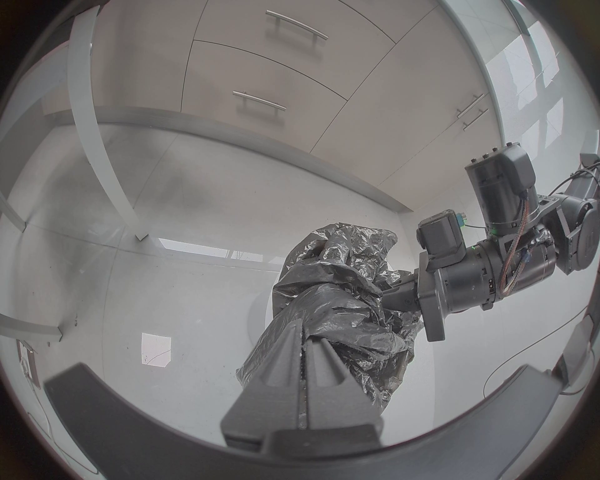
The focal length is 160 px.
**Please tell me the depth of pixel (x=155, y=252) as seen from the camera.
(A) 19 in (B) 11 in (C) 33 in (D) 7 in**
(B)

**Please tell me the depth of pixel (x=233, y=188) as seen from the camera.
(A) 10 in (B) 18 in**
(B)

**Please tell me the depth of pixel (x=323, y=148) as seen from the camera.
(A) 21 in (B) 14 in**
(A)

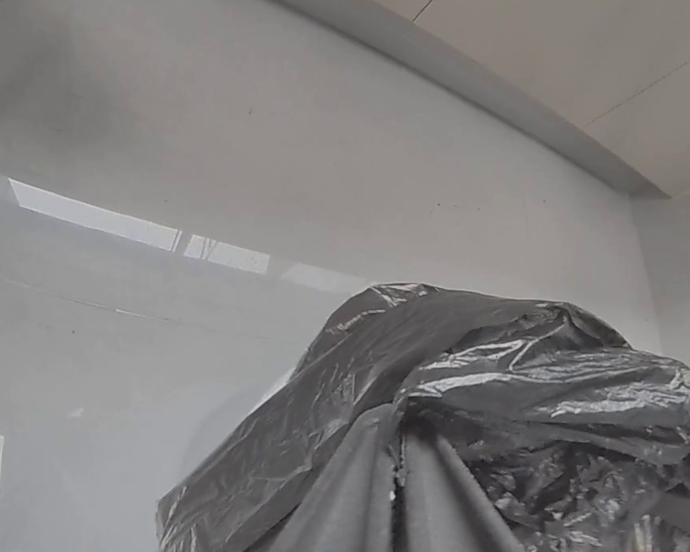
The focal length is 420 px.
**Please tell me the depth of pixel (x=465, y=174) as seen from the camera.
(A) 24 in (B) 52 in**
(A)

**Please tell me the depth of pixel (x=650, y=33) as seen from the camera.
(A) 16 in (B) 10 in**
(A)

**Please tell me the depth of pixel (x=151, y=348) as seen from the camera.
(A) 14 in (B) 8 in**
(A)

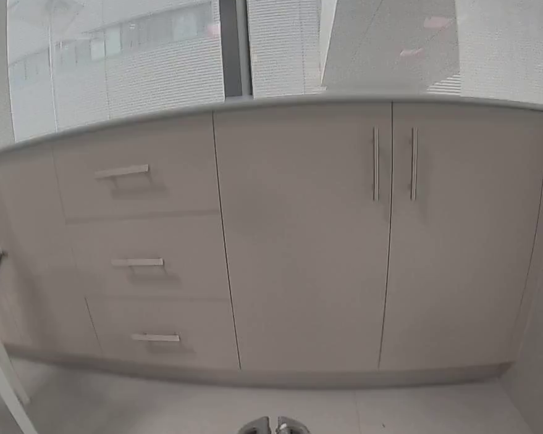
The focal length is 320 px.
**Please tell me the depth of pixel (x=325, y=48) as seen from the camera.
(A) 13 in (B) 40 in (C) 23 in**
(B)

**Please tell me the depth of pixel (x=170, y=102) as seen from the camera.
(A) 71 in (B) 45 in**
(B)

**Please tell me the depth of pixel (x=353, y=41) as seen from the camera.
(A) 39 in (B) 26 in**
(A)

